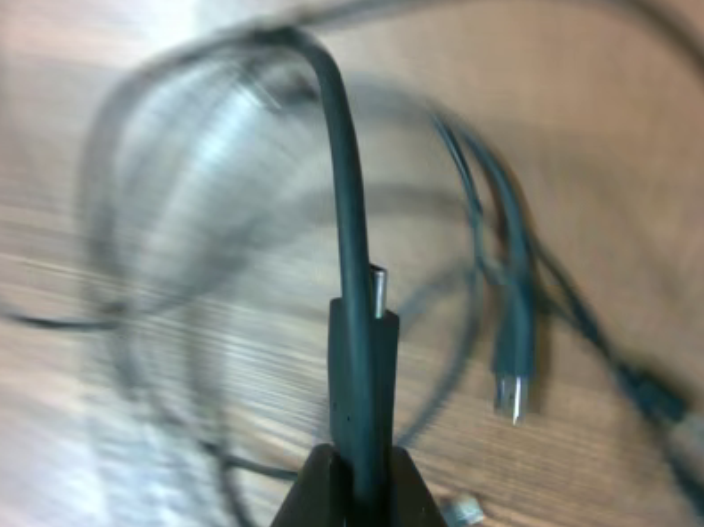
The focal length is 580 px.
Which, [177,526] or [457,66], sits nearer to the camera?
[457,66]

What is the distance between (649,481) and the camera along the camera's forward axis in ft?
0.613

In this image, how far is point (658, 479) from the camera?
186 millimetres

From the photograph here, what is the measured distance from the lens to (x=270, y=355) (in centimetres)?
22.8

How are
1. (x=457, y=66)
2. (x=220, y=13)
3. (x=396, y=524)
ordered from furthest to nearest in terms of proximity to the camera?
1. (x=220, y=13)
2. (x=457, y=66)
3. (x=396, y=524)

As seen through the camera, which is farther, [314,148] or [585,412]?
[314,148]

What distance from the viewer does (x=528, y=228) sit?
0.197 meters

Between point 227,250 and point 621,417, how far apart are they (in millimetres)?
156

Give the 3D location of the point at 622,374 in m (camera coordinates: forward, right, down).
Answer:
(0.189, 0.090, 0.037)

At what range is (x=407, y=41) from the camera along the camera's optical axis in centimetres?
20.8

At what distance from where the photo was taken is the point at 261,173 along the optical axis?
22.7 centimetres

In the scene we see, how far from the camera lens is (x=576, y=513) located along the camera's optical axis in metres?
0.194

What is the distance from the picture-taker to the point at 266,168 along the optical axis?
22.6 cm

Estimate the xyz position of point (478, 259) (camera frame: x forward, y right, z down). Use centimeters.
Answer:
(20.2, 4.4, -0.2)

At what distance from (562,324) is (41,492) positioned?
0.241 metres

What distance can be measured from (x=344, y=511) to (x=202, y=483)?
180mm

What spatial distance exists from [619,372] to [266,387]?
12.9 centimetres

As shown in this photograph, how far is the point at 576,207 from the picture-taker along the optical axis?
0.629ft

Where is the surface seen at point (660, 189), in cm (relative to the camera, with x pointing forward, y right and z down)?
(18.4, 10.0, -2.4)

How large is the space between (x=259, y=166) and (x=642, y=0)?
0.145 meters

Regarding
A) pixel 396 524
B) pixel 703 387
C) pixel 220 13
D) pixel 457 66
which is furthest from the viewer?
pixel 220 13

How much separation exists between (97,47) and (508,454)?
0.235m

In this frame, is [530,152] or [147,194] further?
[147,194]
